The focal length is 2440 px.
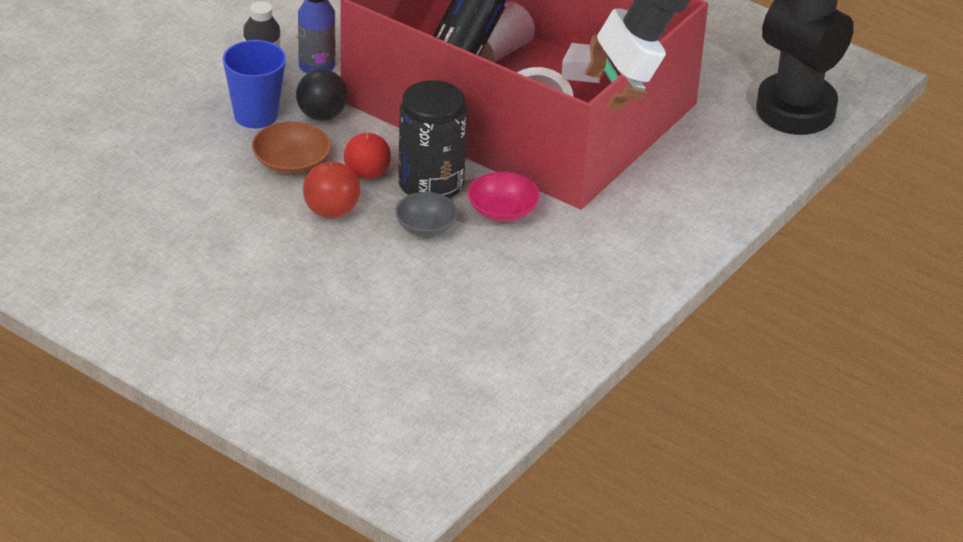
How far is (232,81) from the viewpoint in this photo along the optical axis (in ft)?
10.813

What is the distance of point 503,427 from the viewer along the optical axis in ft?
9.550

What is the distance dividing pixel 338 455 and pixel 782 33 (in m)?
0.906

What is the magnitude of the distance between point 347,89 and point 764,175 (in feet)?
1.928

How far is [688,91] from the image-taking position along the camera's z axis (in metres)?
3.383

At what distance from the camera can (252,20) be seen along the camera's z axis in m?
3.375

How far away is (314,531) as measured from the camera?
3.955 m

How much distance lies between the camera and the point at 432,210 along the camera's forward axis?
321.2 cm

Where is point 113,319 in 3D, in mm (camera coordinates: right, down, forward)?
(-457, 60, 3034)

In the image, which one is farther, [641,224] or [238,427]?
[641,224]

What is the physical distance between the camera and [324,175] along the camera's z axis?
316.3 cm

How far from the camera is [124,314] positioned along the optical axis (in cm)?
304.2

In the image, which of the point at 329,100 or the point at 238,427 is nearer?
the point at 238,427

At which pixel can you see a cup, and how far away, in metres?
[509, 32], 3.450 metres

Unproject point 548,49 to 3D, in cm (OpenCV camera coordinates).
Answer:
(9.6, -31.9, 351.2)

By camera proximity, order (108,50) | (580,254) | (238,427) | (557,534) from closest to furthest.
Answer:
(238,427)
(580,254)
(108,50)
(557,534)

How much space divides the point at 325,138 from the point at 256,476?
36.51 inches

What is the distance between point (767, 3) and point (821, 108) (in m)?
1.846
